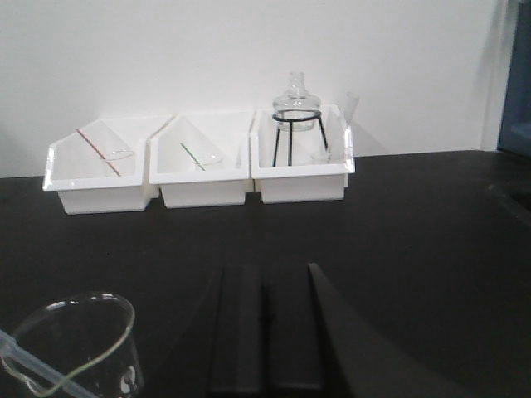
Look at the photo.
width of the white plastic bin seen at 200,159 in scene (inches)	5.9
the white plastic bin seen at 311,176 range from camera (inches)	23.7
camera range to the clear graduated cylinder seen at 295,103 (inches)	25.4
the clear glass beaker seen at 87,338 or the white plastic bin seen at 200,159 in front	clear glass beaker
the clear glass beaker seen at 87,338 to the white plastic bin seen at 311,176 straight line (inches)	15.1
